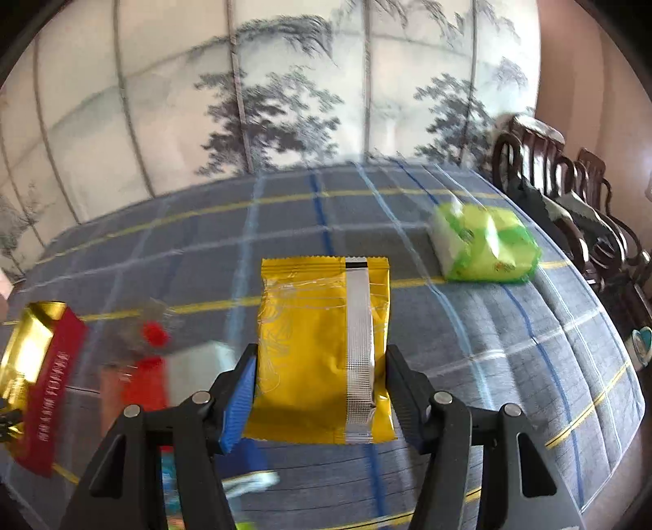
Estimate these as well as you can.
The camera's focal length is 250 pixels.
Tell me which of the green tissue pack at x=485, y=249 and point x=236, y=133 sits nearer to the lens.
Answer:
The green tissue pack at x=485, y=249
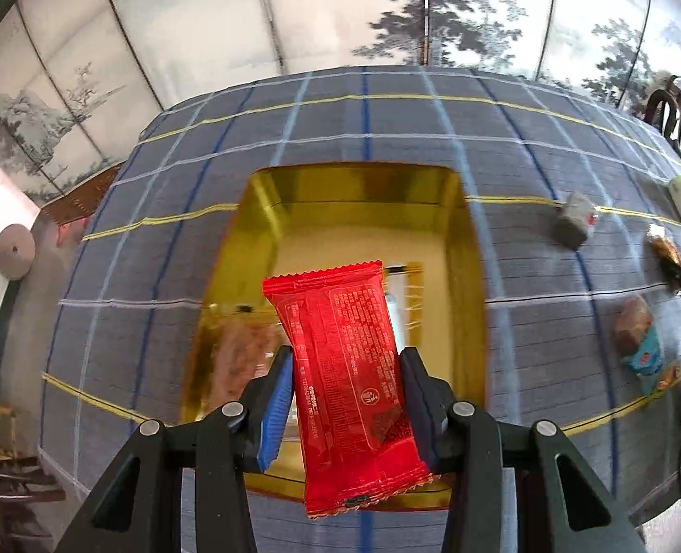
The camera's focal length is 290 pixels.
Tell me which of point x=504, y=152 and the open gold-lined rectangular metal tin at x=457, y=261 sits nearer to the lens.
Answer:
The open gold-lined rectangular metal tin at x=457, y=261
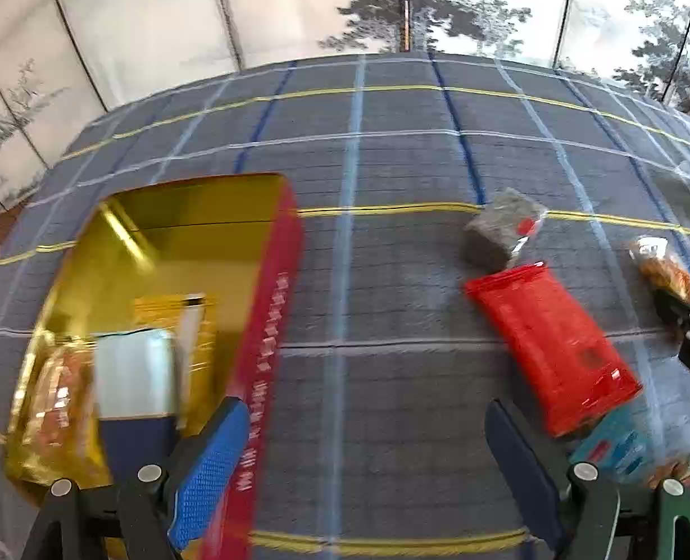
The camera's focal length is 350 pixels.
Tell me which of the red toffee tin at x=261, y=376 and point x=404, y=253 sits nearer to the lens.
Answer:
The red toffee tin at x=261, y=376
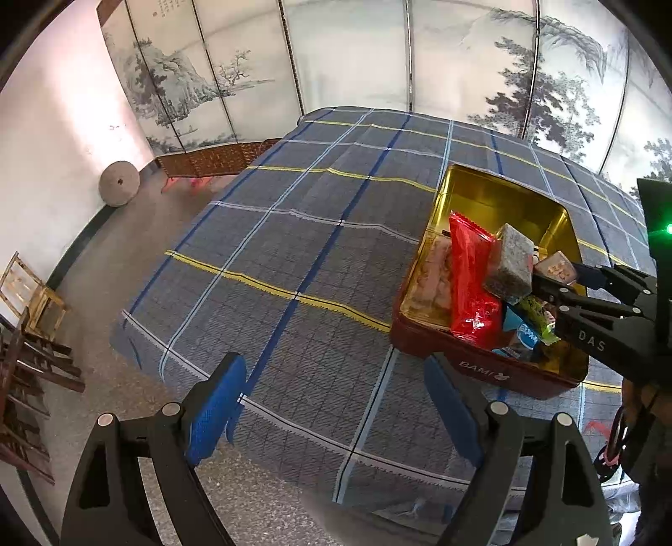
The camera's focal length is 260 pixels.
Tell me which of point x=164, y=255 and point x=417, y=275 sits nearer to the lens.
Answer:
Point x=417, y=275
